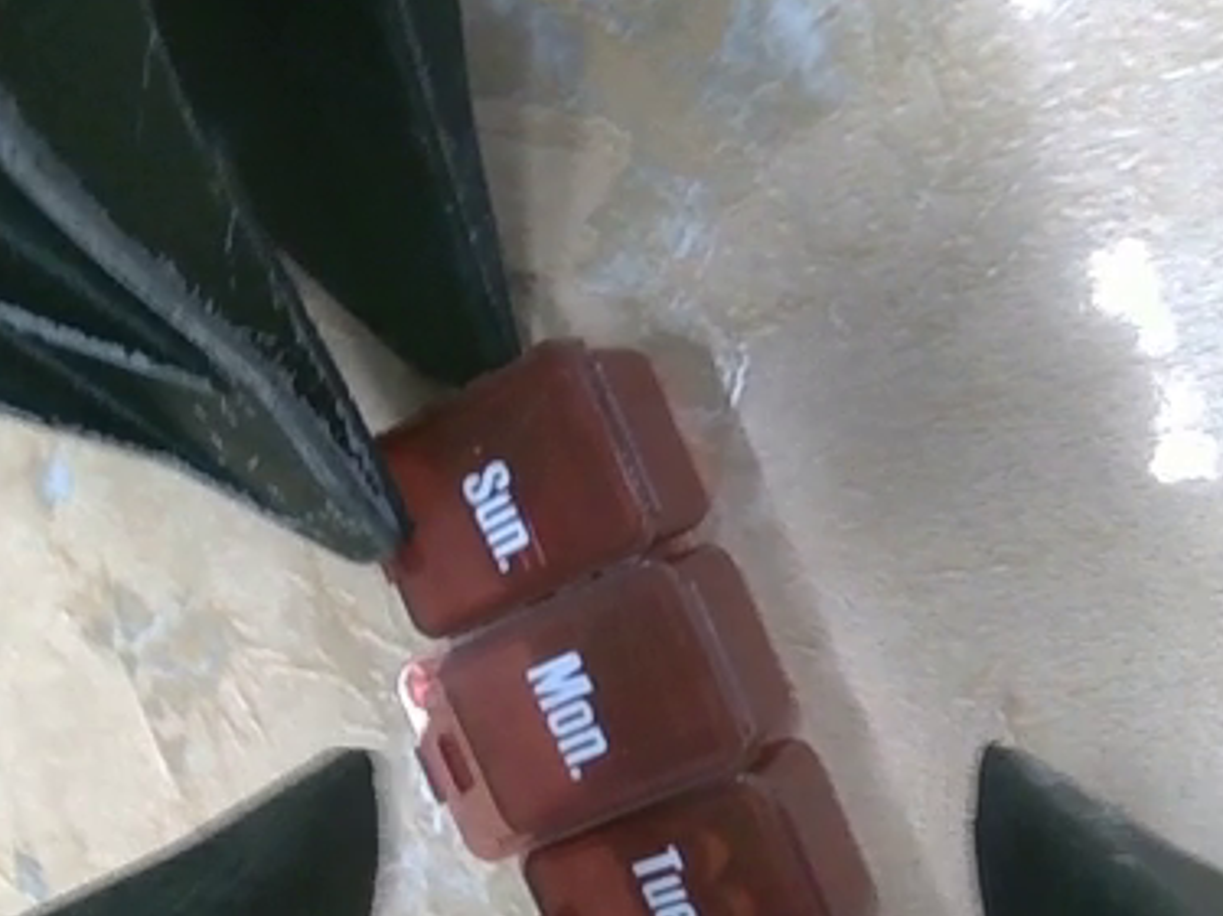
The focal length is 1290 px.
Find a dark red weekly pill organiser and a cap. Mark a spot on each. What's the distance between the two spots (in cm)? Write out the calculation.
Dark red weekly pill organiser: at (608, 741), depth ≈ 15.7 cm
Cap: at (543, 474), depth ≈ 15.6 cm
Gap in the image plane ≈ 3.3 cm
Depth gap = 15.7 - 15.6 = 0.1 cm
Total distance = √(gap in the image plane² + depth gap²) = √(3.3² + 0.1²) = 3.3 cm
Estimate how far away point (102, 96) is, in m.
0.097
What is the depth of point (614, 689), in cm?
15.6
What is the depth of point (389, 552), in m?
0.161
